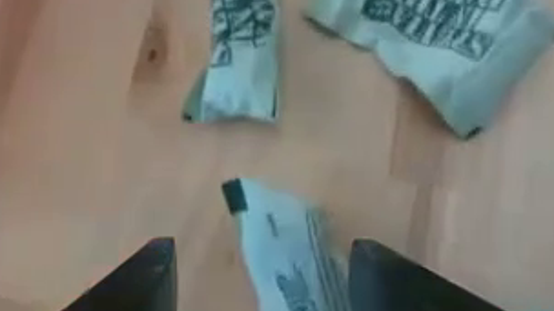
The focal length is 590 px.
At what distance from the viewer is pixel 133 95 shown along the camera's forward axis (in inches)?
5.67

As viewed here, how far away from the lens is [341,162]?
0.135 metres

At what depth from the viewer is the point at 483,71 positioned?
131 millimetres

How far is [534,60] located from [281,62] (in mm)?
55

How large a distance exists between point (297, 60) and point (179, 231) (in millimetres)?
49

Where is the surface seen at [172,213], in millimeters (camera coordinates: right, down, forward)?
(-25, 14, 137)

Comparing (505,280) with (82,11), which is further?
(82,11)

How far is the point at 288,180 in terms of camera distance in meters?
0.136

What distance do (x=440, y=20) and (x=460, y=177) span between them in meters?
0.035

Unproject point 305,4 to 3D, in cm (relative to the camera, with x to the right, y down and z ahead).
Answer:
(0.6, -3.6, 14.4)

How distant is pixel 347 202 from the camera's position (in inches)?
5.25

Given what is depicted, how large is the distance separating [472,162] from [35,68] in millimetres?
109

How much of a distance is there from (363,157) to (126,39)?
0.066 metres

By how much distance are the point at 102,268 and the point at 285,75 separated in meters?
0.063

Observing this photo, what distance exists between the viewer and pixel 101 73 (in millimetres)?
146

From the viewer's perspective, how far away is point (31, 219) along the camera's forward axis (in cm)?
14.0

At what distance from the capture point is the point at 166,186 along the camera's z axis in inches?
5.44

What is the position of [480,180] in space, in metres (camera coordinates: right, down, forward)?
(0.043, 0.005, 0.132)

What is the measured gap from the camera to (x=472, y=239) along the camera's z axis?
0.424 ft

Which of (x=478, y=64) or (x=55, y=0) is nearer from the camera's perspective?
(x=478, y=64)

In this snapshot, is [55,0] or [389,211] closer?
[389,211]
